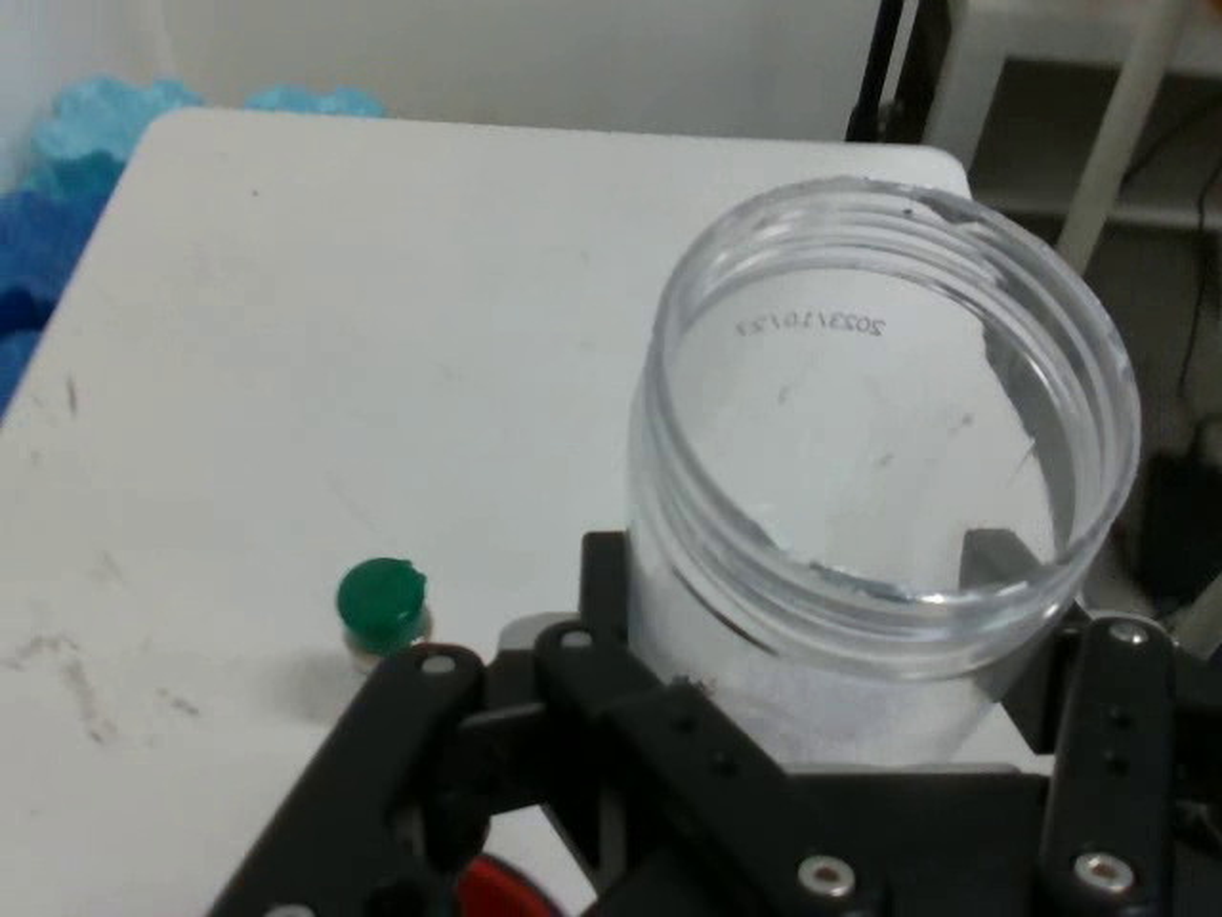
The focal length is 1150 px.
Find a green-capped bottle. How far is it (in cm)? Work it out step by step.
Location: (382, 608)
Edges: (337, 607), (426, 607)
Apparent size = 426 - 337 = 89 px
True size: about 3.7 cm
Depth = focal length * true size / apparent size = 1150 * 3.7 / 89 = 47.8 cm
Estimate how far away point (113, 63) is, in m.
1.094
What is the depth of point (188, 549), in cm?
61.8
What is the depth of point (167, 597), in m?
0.599
